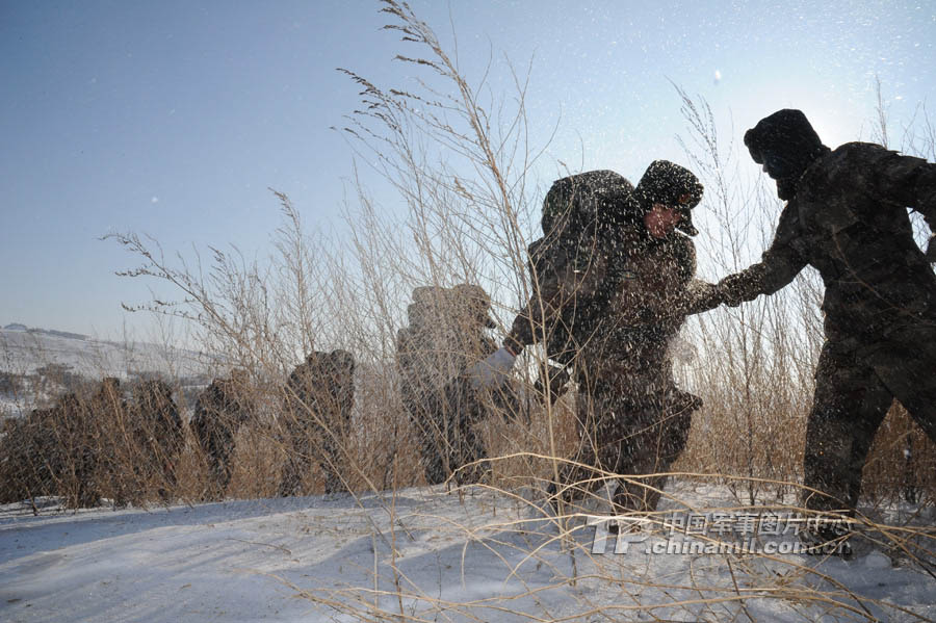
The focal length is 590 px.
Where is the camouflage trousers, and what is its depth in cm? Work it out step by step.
Pixel: (628, 440)
Endpoints: (571, 500), (667, 383)
Size in pixels = sqrt((667 - 571)**2 + (500 - 383)**2) = 151 px
True size ~ 61.3 cm
Distance = focal length * true size / size in pixels = 590 * 61.3 / 151 = 239.5 cm
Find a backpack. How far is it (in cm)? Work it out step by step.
Pixel: (577, 248)
Endpoints: (559, 362), (594, 171)
Size in pixels = sqrt((594 - 559)**2 + (362 - 171)**2) = 194 px
True size ~ 81.3 cm
Distance = focal length * true size / size in pixels = 590 * 81.3 / 194 = 247.3 cm
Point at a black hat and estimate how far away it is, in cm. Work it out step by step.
Pixel: (784, 144)
Endpoints: (745, 132), (819, 154)
Size in pixels = sqrt((819 - 745)**2 + (154 - 132)**2) = 77 px
True size ~ 31.1 cm
Distance = focal length * true size / size in pixels = 590 * 31.1 / 77 = 238.3 cm
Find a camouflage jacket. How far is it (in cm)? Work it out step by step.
Pixel: (611, 301)
Endpoints: (504, 342), (694, 265)
Size in pixels = sqrt((694 - 504)**2 + (342 - 265)**2) = 205 px
True size ~ 83.9 cm
Distance = focal length * true size / size in pixels = 590 * 83.9 / 205 = 241.5 cm
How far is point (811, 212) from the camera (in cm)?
230.4
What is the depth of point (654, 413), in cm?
238.4
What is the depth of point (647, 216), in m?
2.450
